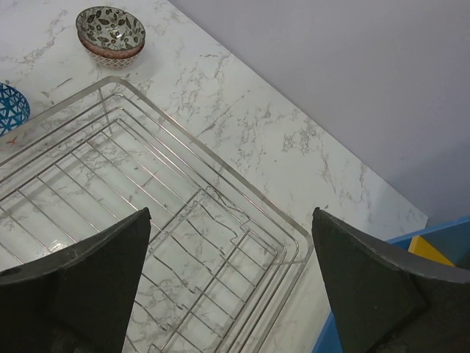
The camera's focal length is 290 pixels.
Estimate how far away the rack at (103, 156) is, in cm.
46.8
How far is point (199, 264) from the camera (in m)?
0.46
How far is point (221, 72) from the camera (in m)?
0.67
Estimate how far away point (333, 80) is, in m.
0.61
